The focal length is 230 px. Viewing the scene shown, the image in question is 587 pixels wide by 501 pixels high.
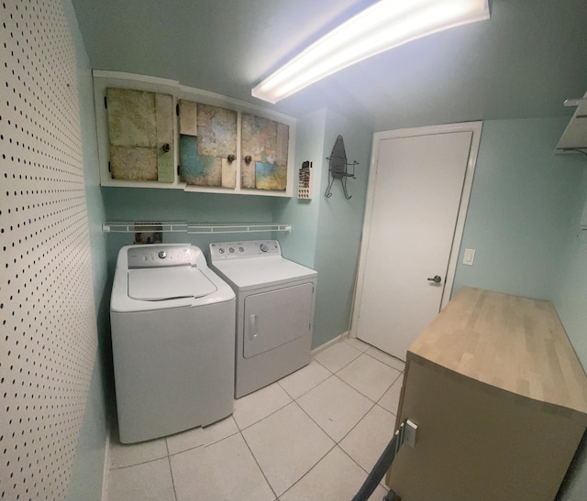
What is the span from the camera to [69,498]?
0.61 metres

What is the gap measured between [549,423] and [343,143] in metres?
2.15

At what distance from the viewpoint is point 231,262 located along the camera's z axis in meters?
2.22

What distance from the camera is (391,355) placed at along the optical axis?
97.7 inches

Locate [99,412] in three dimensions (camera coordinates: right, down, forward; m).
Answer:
(-1.01, 0.84, 1.18)

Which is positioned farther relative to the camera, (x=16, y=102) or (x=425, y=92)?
(x=425, y=92)

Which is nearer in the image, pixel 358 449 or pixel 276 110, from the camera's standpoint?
pixel 358 449

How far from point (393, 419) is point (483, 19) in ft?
7.60

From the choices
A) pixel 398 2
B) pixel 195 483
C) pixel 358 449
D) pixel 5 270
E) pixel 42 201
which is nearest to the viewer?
pixel 5 270

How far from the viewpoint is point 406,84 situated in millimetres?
1424

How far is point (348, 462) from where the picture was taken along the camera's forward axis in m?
1.42

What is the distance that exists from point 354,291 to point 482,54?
7.09 ft

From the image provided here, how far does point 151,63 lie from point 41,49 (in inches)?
43.1

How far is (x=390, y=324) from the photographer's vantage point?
2.45 m

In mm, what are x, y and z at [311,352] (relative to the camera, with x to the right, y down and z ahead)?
(188, 1069, 2379)

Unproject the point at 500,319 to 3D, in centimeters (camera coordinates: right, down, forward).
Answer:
(128, 43, 141)

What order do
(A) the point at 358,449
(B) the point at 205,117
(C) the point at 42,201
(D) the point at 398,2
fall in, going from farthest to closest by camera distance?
(B) the point at 205,117, (A) the point at 358,449, (D) the point at 398,2, (C) the point at 42,201

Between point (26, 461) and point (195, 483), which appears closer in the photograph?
point (26, 461)

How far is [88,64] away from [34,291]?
1561 millimetres

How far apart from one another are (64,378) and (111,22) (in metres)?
1.51

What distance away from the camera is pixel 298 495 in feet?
4.06

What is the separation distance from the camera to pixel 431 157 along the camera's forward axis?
6.84ft

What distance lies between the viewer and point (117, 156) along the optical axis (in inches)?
61.1
